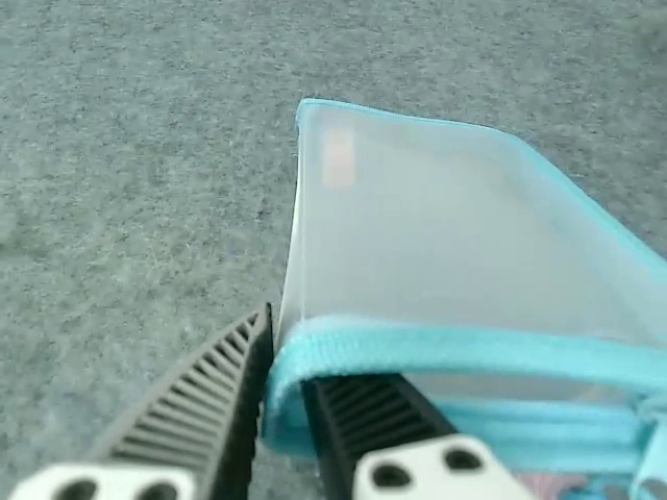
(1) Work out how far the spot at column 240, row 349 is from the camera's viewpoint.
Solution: It's about 0.11 meters away.
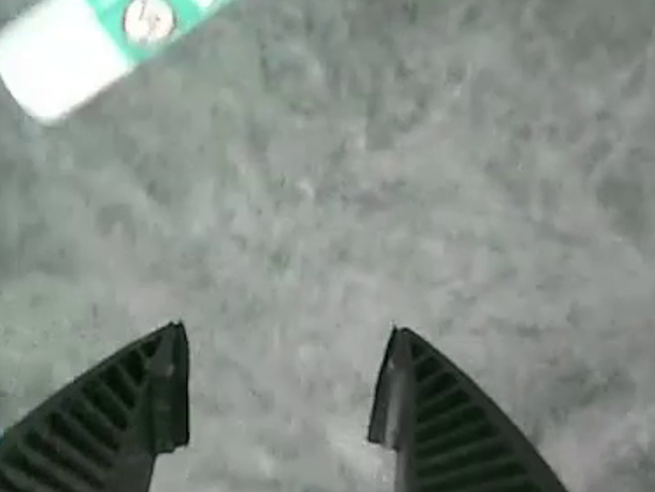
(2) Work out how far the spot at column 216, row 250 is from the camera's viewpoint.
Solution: It's about 0.19 meters away.
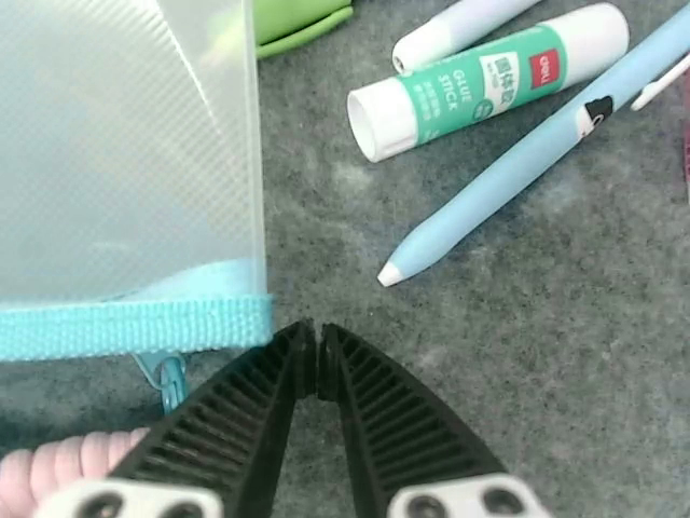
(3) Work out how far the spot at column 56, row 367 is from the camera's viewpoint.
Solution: It's about 0.13 meters away.
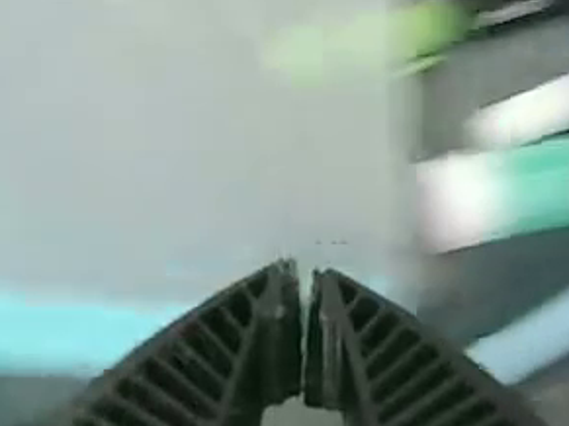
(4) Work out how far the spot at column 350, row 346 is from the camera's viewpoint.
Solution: It's about 0.12 meters away.
